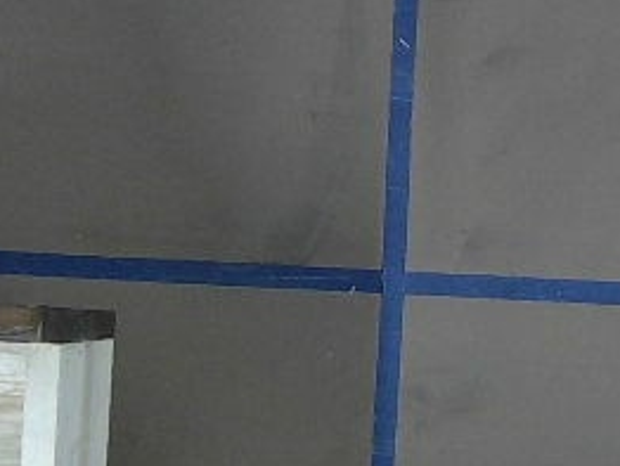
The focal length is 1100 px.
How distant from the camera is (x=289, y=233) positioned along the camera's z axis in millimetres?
464

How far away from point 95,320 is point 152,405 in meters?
0.139

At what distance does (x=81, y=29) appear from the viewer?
0.469 m

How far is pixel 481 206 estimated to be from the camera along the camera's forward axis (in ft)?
1.508

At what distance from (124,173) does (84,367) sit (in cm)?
15.5

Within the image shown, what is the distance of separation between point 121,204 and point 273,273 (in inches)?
2.72

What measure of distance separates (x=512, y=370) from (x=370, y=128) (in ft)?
0.387

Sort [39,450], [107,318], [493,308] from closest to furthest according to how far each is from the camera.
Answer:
[39,450]
[107,318]
[493,308]

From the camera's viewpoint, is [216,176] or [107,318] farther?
[216,176]

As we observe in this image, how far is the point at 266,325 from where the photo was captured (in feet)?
1.527

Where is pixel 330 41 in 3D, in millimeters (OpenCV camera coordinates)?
(9, -79, 463)

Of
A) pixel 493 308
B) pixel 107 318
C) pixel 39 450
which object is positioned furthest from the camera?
pixel 493 308

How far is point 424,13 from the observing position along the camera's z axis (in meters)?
0.460

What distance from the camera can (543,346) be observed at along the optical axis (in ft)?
1.504

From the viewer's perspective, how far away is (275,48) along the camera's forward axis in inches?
18.27

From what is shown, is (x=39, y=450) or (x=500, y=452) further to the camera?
(x=500, y=452)

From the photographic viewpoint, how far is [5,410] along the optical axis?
1.151 ft

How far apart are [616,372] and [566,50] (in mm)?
137

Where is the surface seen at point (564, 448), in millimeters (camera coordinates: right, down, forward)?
(109, 92, 458)

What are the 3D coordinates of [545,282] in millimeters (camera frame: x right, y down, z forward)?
(99, 21, 458)

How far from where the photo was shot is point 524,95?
458mm

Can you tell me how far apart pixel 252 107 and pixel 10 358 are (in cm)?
16.3
